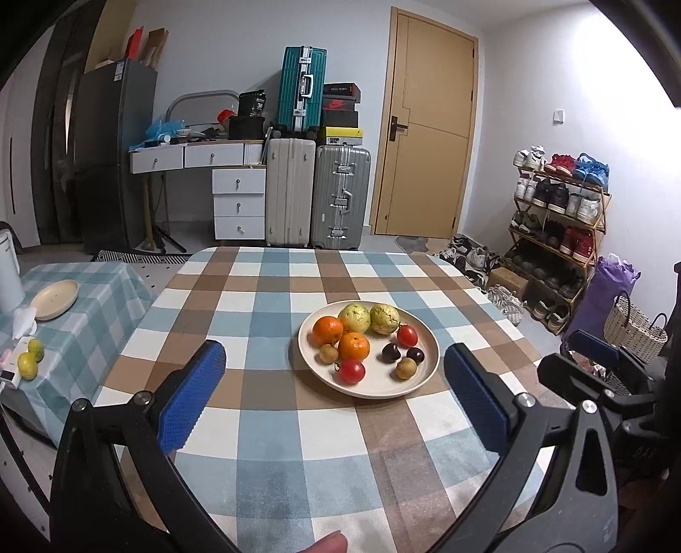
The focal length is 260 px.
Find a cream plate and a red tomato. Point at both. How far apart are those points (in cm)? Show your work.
Cream plate: at (379, 385), depth ≈ 34.3 cm
Red tomato: at (351, 369), depth ≈ 33.4 cm
Difference across the image ≈ 5.1 cm
Depth difference = 34.3 − 33.4 = 0.9 cm
Total distance = √(difference across the image² + depth difference²) = √(5.1² + 0.9²) = 5.2 cm
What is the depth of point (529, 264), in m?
1.51
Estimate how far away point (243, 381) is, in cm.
32.7
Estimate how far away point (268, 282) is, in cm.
58.2
